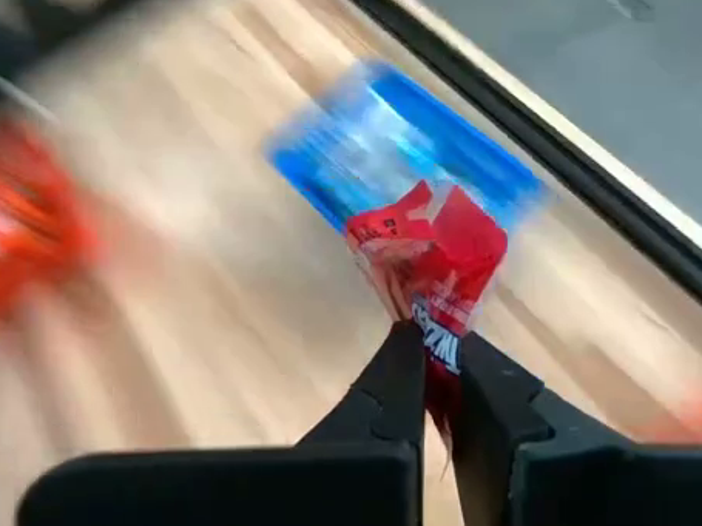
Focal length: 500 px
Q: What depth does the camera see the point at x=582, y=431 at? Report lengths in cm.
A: About 6.0 cm
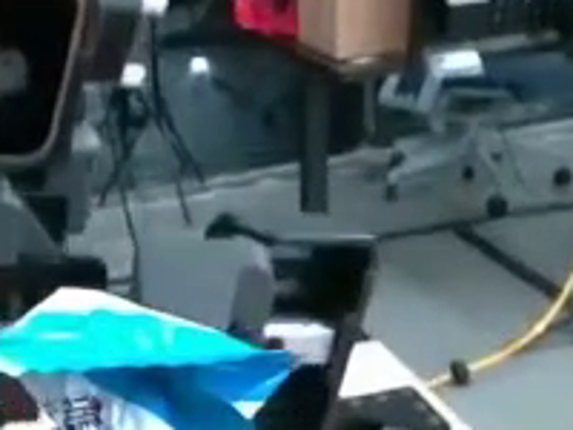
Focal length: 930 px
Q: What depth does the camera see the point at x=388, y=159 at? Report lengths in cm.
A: About 381.5 cm
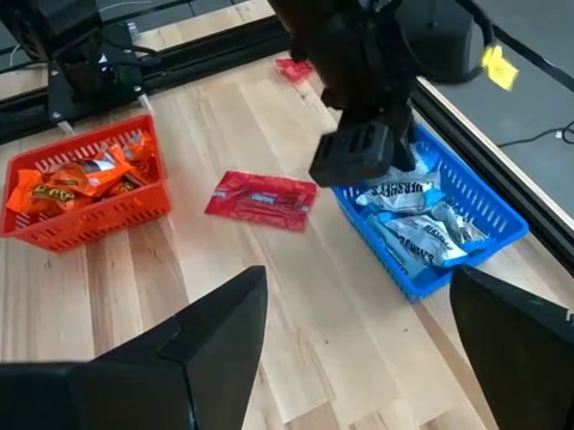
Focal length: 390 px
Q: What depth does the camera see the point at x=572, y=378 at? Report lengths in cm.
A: About 5.7 cm
